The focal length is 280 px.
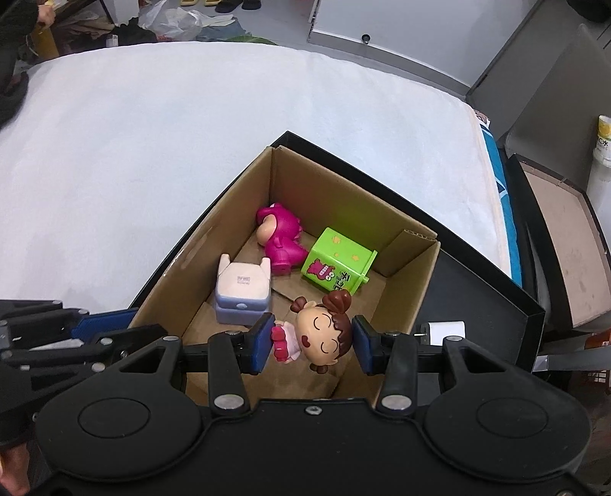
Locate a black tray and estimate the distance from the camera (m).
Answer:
(477, 290), 0.317 m

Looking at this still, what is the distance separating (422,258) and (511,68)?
1406 millimetres

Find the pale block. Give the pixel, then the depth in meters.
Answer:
(244, 294), 0.218 meters

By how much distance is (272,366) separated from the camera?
0.241 m

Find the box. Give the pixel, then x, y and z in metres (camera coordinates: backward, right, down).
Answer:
(402,217), at (-0.214, 0.069, -0.028)

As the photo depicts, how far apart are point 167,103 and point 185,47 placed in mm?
166

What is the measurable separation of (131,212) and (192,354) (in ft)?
0.858

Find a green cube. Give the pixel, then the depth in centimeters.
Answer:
(338, 261), 23.5 centimeters

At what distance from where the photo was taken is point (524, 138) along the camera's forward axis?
0.507 metres

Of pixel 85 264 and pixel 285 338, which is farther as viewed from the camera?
pixel 85 264

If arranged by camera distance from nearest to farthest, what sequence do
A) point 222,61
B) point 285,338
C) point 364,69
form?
point 285,338, point 222,61, point 364,69

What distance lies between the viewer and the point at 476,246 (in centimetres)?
34.4

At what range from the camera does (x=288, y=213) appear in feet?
0.874

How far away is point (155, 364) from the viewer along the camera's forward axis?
0.078 metres

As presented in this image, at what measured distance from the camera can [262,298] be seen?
8.69 inches

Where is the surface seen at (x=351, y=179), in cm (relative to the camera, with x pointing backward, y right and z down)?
(-31.8, 4.3, -8.5)

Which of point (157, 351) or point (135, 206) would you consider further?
point (135, 206)

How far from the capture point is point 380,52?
1.180m

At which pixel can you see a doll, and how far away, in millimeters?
(317, 332), 122 millimeters

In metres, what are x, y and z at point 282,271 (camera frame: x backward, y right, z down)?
(-0.257, -0.029, 0.016)

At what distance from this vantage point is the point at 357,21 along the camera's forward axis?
41.07 inches

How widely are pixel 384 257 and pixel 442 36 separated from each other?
143.4cm
